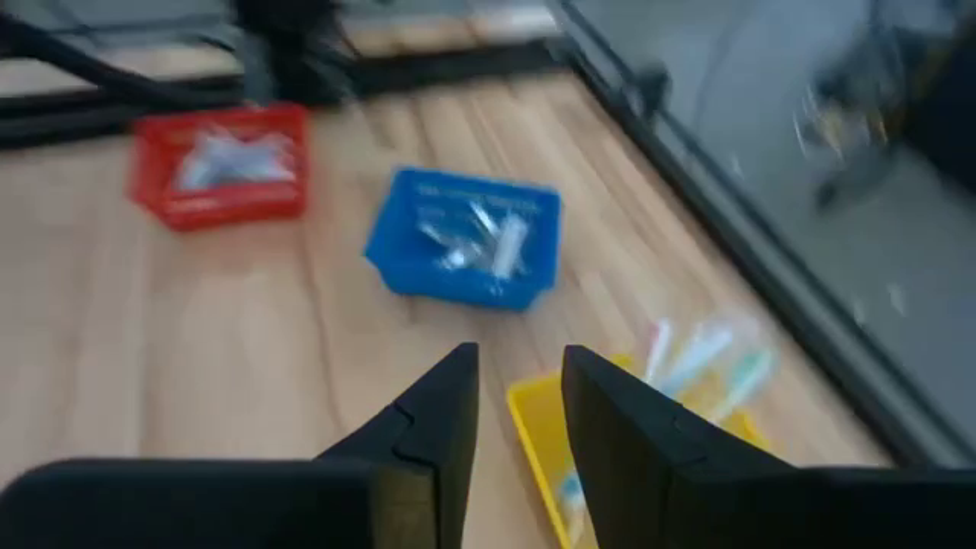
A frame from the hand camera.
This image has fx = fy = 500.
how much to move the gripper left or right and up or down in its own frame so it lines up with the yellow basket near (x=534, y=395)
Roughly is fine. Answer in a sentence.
It's 21 mm right and 133 mm down in the gripper's frame.
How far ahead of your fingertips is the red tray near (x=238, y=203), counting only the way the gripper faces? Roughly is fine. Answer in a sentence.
The remaining forward travel before the fingers are even with the red tray near (x=238, y=203) is 338 mm.
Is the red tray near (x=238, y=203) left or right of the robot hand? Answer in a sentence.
Aligning the TCP with the red tray near (x=238, y=203) requires a shift to the left.
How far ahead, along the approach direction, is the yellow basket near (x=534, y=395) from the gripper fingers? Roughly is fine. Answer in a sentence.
The axial distance from the jaws to the yellow basket near (x=534, y=395) is 182 mm.
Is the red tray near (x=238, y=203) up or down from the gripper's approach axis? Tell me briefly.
It's down in the gripper's frame.
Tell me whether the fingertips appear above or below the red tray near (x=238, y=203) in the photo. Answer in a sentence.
The fingertips appear below the red tray near (x=238, y=203) in the photo.
